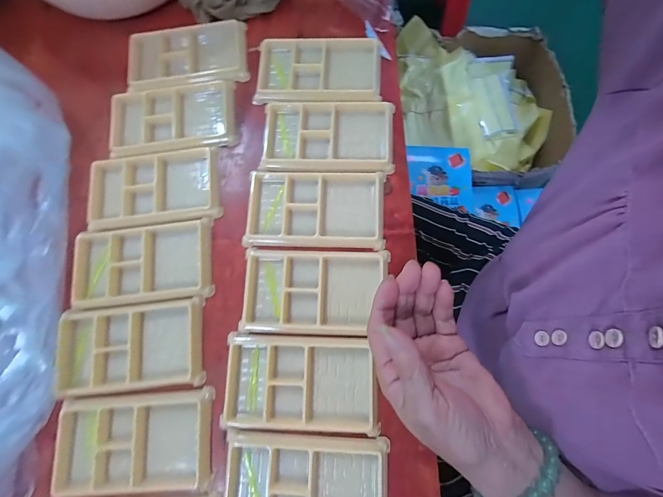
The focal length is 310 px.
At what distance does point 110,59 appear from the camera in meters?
0.374

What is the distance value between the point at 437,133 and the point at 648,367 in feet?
2.633

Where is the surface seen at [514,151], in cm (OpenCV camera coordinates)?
(48.5, -25.7, 82.5)

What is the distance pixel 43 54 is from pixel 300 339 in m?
0.452

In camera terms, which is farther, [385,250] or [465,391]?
[385,250]

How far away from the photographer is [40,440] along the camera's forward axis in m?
0.283

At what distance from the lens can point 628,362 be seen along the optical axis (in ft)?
0.669

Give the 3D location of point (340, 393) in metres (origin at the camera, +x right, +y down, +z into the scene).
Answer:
(0.008, 0.129, 0.277)

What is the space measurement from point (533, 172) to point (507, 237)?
33.4 cm

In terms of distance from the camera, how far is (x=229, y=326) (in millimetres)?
295

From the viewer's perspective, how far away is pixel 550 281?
269mm

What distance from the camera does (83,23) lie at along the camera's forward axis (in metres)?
0.376

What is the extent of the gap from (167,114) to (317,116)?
0.166m

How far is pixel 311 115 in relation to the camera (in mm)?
342

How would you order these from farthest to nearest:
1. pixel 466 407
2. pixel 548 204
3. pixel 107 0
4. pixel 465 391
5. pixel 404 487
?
pixel 107 0 → pixel 548 204 → pixel 404 487 → pixel 465 391 → pixel 466 407

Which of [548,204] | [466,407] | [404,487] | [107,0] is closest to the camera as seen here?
[466,407]

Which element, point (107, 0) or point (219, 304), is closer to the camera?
point (219, 304)

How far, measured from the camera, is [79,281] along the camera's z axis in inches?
12.05

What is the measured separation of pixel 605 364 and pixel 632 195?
0.119 meters

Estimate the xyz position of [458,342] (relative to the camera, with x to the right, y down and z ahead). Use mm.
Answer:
(97, 72, 240)

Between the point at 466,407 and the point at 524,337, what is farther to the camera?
the point at 524,337

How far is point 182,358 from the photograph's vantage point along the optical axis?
290 millimetres

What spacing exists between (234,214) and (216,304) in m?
0.093
